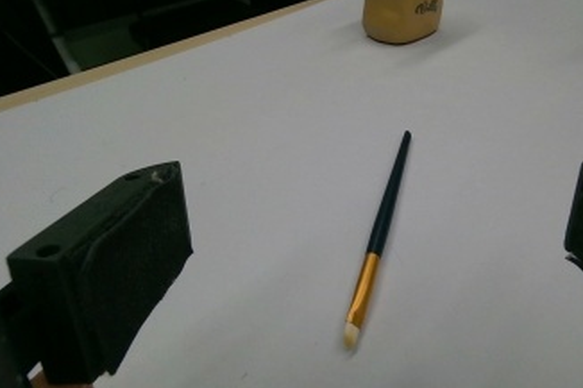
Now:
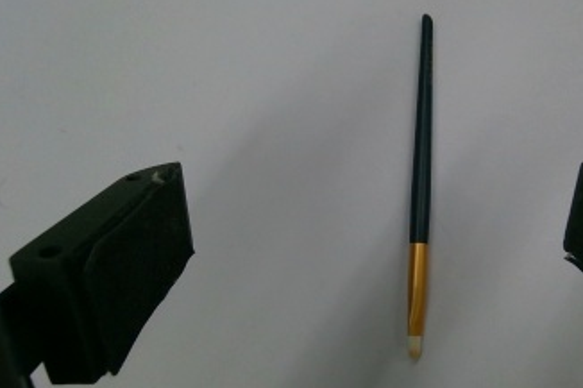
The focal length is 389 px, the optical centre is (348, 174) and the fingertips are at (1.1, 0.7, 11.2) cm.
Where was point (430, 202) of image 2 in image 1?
[389, 225]
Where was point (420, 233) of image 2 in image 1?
[375, 246]
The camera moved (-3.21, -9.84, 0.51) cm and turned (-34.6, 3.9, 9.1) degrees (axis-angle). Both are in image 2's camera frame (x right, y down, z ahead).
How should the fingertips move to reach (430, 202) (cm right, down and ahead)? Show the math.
In image 1: (389, 225)
Lens distortion: small
Corrected for the turn = (389, 225) rotated by (34.6, -3.9, -9.1) degrees = (353, -30)
Shift in y = -30 - 202 = -232 px
Pixels from centre = -30 - 174 = -204 px
Depth = (focal length × move down - pixels from centre × move ahead) / shift = (389 × (-9.84) - (-204) × 0.51) / (-232) = (-3827.76 - (-104.04)) / (-232) = -3723.72 / (-232) = 16.1 cm
Right of the camera = (x - centre x) × depth / focal length = (430 - 348) × 16.1 / 389 = 3.4 cm
Down from the camera = (y - centre y) × depth / focal length = (202 - 174) × 16.1 / 389 = 1.2 cm
From the fingertips = (right, down, depth) - fingertips = (3.4, 1.2, 16.1) - (1.1, 0.7, 11.2) = (2.3, 0.5, 4.9) cm
Would closing now pinch that exact spot? no
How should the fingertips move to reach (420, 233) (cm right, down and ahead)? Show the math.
In image 1: (375, 246)
Lens distortion: small
Corrected for the turn = (375, 246) rotated by (34.6, -3.9, -9.1) degrees = (341, -3)
Shift in y = -3 - 233 = -236 px
Pixels from centre = -3 - 174 = -177 px
Depth = (focal length × move down - pixels from centre × move ahead) / shift = (389 × (-9.84) - (-177) × 0.51) / (-236) = (-3827.76 - (-90.27)) / (-236) = -3737.49 / (-236) = 15.8 cm
Right of the camera = (x - centre x) × depth / focal length = (420 - 348) × 15.8 / 389 = 2.9 cm
Down from the camera = (y - centre y) × depth / focal length = (233 - 174) × 15.8 / 389 = 2.4 cm
From the fingertips = (right, down, depth) - fingertips = (2.9, 2.4, 15.8) - (1.1, 0.7, 11.2) = (1.8, 1.7, 4.6) cm
Would closing now pinch that exact spot? no
